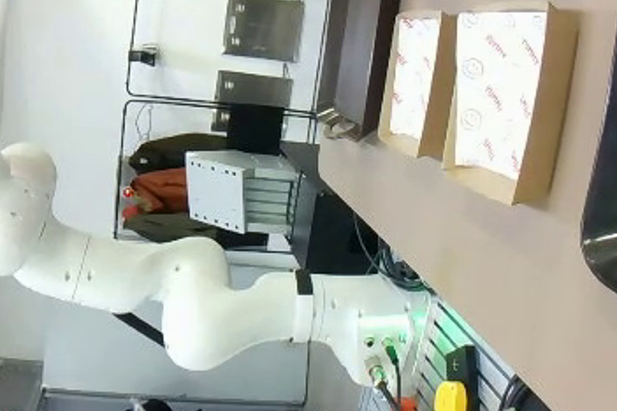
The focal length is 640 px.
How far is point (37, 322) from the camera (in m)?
4.400
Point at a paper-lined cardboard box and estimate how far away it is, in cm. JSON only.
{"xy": [421, 67], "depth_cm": 63.1}
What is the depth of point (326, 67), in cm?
105.5
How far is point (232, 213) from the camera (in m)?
2.099
